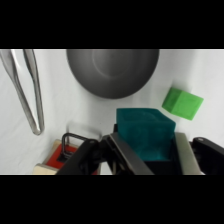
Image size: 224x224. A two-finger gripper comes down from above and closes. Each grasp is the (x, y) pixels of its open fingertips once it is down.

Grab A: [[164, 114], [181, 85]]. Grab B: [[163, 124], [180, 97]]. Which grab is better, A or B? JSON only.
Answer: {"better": "A", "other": "finger_hits_object"}

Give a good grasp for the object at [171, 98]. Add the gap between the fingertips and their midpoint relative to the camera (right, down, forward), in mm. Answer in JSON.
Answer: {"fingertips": [[171, 117], [187, 87]], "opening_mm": 84, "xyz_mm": [169, -26, 304]}

